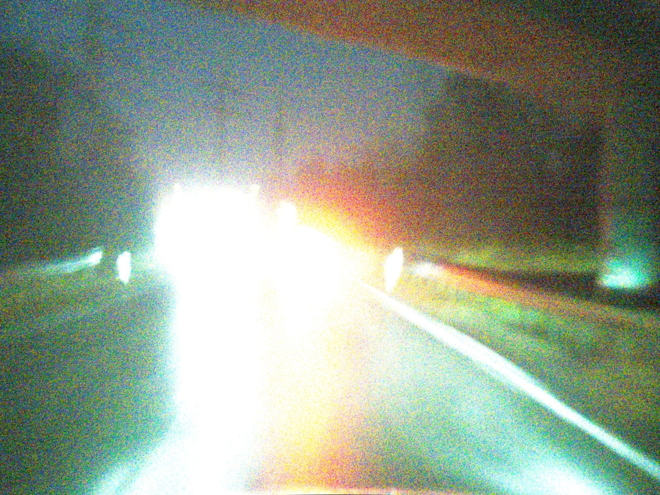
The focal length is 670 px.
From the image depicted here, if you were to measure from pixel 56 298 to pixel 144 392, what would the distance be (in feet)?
36.4

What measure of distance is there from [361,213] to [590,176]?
31444 millimetres

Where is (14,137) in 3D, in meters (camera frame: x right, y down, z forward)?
(-11.68, -3.89, 24.78)

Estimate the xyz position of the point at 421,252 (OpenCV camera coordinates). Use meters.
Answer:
(5.54, 0.29, 40.18)

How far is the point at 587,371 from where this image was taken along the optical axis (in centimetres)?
818

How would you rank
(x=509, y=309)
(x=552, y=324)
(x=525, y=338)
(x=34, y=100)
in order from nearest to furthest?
(x=525, y=338), (x=552, y=324), (x=509, y=309), (x=34, y=100)

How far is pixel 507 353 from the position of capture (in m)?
9.67

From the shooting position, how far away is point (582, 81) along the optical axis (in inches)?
524

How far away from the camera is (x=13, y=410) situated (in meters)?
6.24

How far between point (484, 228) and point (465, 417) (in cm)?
2518

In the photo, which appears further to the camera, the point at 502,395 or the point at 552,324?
the point at 552,324

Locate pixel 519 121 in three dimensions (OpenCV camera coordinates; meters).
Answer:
(7.62, -4.82, 26.65)

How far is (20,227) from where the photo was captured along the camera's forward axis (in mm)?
22635

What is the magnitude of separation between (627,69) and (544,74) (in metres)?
1.49

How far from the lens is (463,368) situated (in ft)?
26.2

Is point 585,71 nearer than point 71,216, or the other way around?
point 585,71

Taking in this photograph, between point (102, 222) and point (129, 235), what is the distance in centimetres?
552

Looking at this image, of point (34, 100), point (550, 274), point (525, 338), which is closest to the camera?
point (525, 338)

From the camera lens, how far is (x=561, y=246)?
23.2 m

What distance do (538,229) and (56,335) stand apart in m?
17.9

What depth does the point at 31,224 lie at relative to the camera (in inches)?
1082

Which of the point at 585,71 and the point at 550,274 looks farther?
the point at 550,274

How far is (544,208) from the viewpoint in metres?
24.8
